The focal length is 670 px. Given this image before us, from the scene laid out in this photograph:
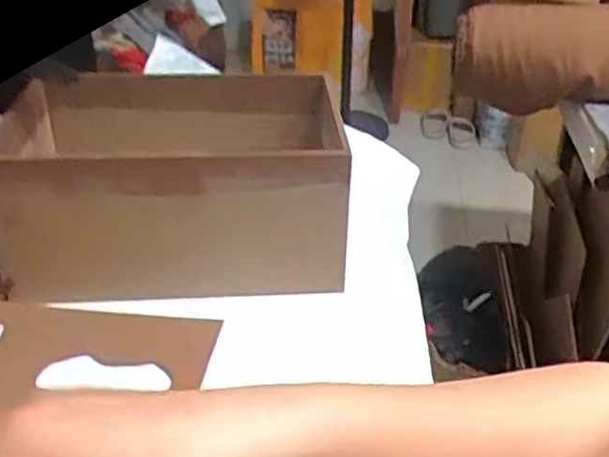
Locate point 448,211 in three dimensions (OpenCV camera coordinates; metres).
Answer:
(0.443, -0.051, 2.047)

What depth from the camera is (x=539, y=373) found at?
13.94 inches

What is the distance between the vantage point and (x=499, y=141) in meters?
2.316

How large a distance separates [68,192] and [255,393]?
0.258 m

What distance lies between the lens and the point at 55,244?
49.9cm

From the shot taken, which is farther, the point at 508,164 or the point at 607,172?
the point at 508,164

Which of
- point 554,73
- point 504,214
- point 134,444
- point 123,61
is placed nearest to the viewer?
point 134,444

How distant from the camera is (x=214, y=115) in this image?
64.3cm

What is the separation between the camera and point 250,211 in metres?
0.498

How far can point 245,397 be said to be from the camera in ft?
0.917

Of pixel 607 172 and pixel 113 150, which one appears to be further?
pixel 607 172

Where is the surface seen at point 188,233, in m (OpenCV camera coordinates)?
(-0.086, 0.004, 0.505)

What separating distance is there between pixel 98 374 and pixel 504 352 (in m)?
1.055

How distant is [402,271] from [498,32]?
0.343 metres

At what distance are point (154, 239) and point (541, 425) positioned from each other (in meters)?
0.306

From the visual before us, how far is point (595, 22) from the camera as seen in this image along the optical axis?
0.832 m

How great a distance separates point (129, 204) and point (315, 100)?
21.1cm

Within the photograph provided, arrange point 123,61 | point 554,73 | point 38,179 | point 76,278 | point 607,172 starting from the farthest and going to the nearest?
point 123,61 > point 554,73 > point 607,172 > point 76,278 > point 38,179

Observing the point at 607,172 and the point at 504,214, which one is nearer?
the point at 607,172

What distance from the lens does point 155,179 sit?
477 millimetres

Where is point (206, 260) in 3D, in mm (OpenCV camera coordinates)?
(-75, 24, 520)

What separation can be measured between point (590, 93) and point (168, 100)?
540mm

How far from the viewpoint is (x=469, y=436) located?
30.1cm
